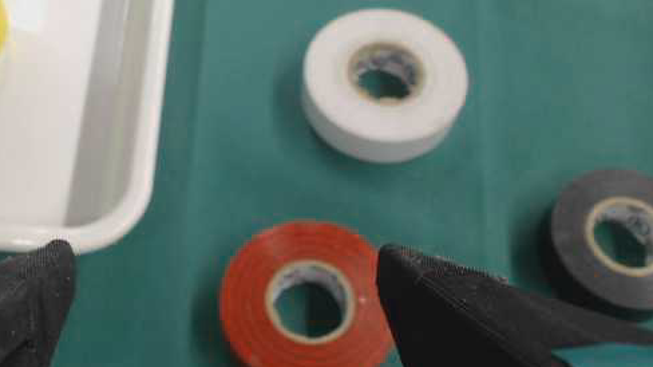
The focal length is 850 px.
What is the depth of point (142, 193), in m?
0.34
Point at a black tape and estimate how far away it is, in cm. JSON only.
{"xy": [588, 277], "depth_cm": 35.7}
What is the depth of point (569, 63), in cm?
42.9
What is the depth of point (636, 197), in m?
0.38
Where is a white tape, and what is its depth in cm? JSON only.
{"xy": [392, 123], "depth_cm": 38.9}
